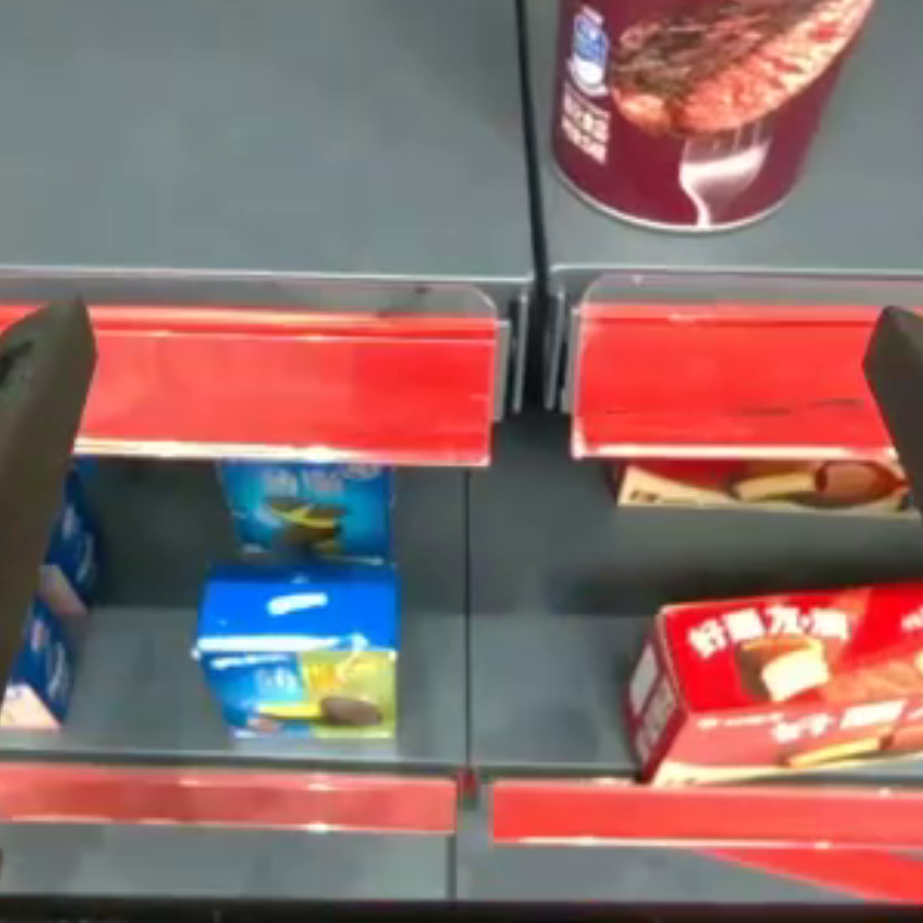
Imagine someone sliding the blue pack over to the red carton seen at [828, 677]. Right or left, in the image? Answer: Right.
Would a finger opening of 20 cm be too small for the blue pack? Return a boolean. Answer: False
